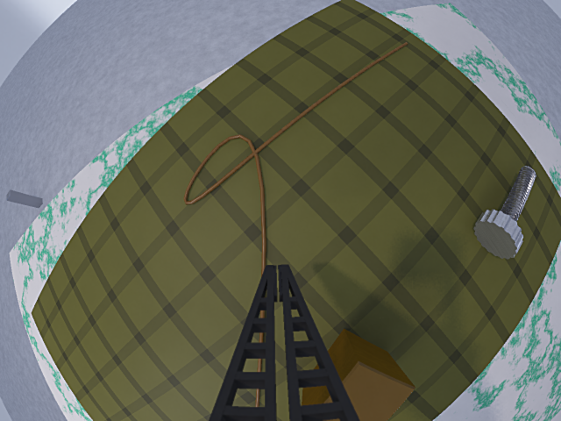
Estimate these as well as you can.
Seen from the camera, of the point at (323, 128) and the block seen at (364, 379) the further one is the point at (323, 128).
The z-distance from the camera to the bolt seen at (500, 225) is 0.14 m.
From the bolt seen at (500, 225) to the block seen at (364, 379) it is 0.15 m.
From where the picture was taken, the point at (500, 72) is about 0.20 m away.
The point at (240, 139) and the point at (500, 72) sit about 0.36 m from each other.
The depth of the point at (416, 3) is 1.02 m.
